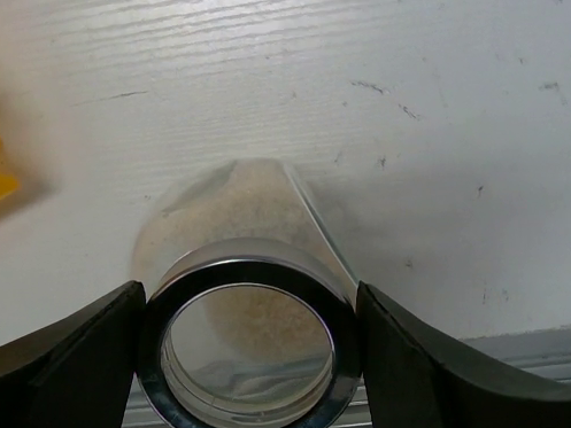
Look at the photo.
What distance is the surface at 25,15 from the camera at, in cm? 20.9 cm.
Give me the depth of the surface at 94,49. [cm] 21.3 cm.
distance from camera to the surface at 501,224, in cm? 23.1 cm.
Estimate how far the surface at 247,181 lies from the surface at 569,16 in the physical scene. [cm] 16.3 cm.
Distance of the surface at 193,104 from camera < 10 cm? No.
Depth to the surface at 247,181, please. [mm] 227 mm.
